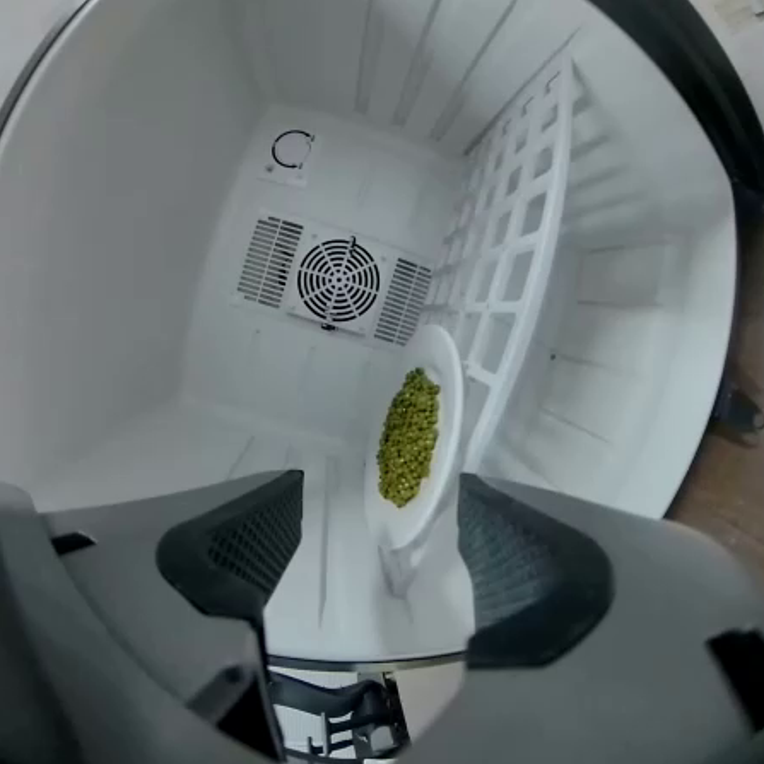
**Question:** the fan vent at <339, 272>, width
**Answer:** 8.1 cm.

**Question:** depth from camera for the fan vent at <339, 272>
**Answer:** 25.0 cm.

